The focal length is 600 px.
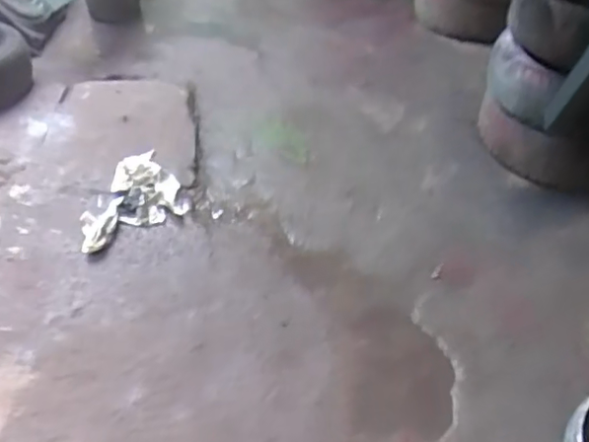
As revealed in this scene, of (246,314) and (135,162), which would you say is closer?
(246,314)

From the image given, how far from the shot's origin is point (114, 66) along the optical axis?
2711mm

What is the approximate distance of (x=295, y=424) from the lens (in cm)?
138.5

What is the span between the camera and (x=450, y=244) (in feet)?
5.907

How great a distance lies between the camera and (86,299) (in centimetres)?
157.9

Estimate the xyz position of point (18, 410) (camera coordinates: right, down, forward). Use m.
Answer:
(-0.611, 0.420, 1.335)

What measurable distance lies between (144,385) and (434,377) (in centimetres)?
70.0

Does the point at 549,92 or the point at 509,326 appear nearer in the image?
the point at 509,326

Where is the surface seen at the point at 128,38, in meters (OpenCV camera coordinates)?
(-0.719, -0.790, 2.617)

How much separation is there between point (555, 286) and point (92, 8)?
6.866ft

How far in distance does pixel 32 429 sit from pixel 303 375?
619 millimetres

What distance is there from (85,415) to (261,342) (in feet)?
1.457

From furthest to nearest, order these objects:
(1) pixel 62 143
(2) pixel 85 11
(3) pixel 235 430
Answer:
1. (2) pixel 85 11
2. (1) pixel 62 143
3. (3) pixel 235 430

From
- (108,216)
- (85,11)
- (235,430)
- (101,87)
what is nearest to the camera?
(235,430)

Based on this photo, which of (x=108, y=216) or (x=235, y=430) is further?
(x=108, y=216)

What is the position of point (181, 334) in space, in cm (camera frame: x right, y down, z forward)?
(-28.2, 28.3, 149.6)

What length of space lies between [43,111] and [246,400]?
1.274 metres

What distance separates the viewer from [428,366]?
1.519 metres

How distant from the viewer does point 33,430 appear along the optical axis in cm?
130.2

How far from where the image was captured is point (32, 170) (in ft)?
6.285

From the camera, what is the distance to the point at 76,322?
5.007 ft

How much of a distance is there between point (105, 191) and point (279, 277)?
1.980 feet

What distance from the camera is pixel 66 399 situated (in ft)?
4.453
